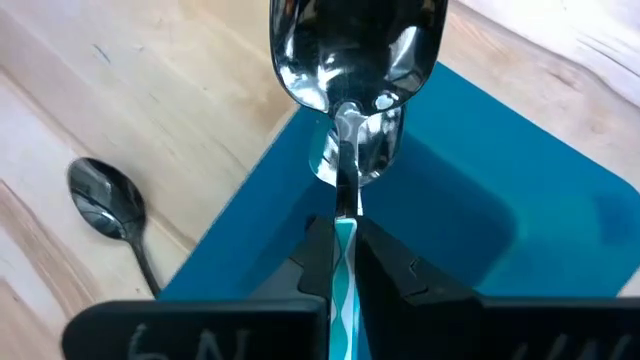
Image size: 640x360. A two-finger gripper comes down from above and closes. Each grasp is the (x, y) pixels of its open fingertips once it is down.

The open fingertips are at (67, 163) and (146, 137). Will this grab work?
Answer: No

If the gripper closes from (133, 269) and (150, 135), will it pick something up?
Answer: No

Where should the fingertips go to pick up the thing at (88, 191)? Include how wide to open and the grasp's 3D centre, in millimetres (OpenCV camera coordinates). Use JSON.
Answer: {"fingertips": [[78, 221], [154, 183]], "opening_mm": 55, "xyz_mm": [-124, 15, 199]}

